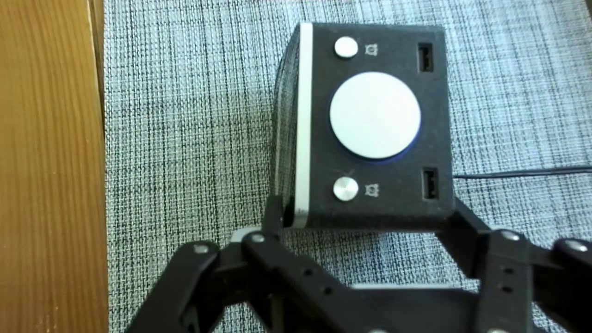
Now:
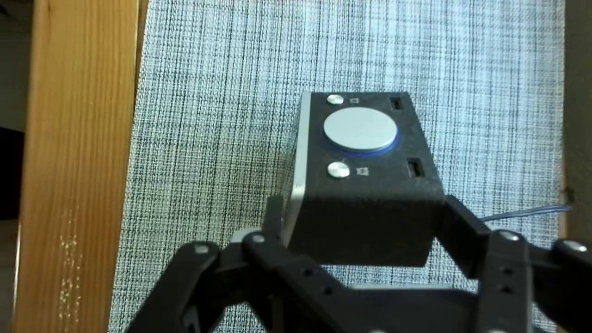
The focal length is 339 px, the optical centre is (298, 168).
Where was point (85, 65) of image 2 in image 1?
[42, 131]
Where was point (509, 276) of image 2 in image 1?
on the gripper
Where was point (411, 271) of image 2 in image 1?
hidden
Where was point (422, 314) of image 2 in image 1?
on the gripper
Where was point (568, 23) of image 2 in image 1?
out of view
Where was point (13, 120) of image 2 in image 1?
out of view
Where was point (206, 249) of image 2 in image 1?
on the gripper
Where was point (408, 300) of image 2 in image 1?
on the gripper
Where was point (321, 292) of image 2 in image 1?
on the gripper
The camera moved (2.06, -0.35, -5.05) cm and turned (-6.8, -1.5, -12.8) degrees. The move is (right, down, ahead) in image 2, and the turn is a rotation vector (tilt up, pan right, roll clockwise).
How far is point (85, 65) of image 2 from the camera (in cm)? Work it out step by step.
Match in image 1: (42, 131)
Lens distortion: small
With the camera's turn undone = (42, 131) rotated by (6.8, 1.5, 12.8) degrees = (67, 35)
Disparity in y = 35 - 65 = -30 px
Pixels from centre = 35 - 168 = -133 px
Depth = (focal length · move down - pixels from centre · move ahead) / disparity = (339 · (-0.35) - (-133) · (-5.05)) / (-30) = (-118.65 - 671.65) / (-30) = -790.3 / (-30) = 26.3 cm
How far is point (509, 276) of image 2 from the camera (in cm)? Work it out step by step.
Match in image 1: it moves with the camera, so can't triangulate
Depth ≈ 9.2 cm
